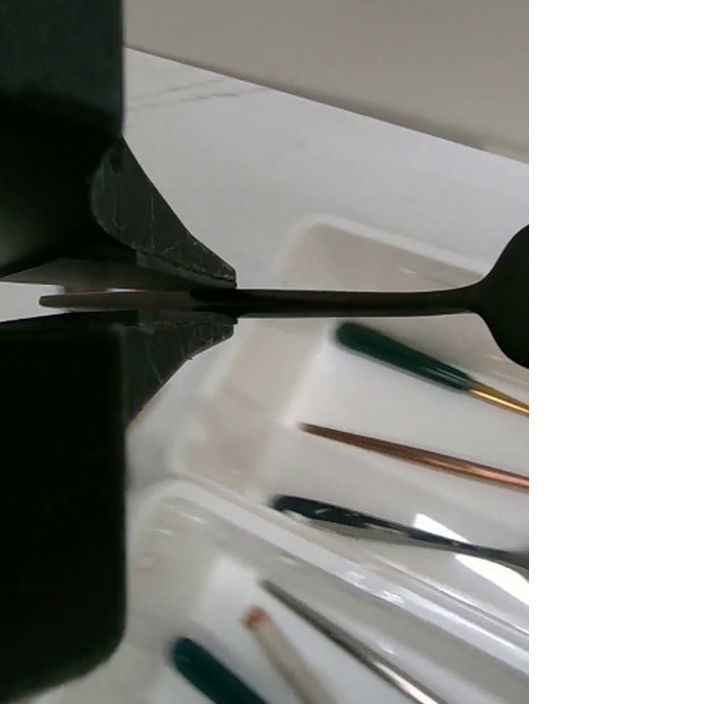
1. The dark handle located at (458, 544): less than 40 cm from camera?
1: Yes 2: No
1
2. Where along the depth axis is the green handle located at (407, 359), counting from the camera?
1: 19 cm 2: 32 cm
2
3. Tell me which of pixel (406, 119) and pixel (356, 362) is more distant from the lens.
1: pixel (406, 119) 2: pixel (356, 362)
1
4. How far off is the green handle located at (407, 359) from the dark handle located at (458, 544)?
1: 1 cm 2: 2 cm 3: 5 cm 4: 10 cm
4
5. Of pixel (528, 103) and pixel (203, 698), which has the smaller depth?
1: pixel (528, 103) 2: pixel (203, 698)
2
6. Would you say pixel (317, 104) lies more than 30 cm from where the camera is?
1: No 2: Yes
2
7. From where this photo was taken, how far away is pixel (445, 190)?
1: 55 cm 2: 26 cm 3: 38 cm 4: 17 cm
3
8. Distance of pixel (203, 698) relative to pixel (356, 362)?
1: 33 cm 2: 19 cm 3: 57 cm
2
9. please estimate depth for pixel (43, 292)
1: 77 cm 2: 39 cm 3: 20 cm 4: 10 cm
2
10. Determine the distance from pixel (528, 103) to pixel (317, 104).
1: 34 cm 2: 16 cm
2
